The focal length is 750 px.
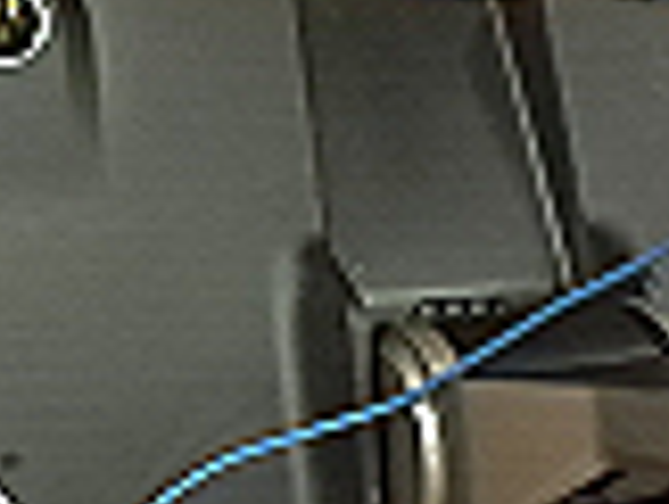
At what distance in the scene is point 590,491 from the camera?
11.42 inches

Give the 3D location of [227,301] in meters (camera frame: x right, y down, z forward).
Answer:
(-0.059, 0.028, 0.418)

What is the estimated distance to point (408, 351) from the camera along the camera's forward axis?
1.210 feet

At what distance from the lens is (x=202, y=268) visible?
419 millimetres

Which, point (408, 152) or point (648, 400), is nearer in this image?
point (648, 400)

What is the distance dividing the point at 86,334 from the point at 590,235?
1.101ft

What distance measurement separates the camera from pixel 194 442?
39.5 centimetres

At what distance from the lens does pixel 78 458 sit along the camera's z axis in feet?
1.25

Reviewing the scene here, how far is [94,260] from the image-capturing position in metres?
0.41

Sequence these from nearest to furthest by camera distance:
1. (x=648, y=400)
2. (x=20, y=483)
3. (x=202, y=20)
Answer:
(x=648, y=400) → (x=20, y=483) → (x=202, y=20)

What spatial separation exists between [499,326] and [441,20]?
27.2 cm

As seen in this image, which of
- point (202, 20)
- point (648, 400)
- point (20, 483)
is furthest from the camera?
point (202, 20)

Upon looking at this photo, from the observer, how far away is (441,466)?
0.35m

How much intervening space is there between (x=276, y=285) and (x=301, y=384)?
5.8 centimetres

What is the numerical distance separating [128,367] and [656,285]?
14.47 inches

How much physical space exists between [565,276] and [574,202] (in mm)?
53

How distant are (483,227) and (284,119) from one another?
0.527ft

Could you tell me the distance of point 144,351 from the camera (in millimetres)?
401

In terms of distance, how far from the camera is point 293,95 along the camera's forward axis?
45.7 cm

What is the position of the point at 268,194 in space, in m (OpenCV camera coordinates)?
(-0.038, -0.033, 0.439)

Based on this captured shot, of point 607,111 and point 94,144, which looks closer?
point 94,144

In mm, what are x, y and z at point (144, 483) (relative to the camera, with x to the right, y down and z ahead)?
(-97, 119, 384)
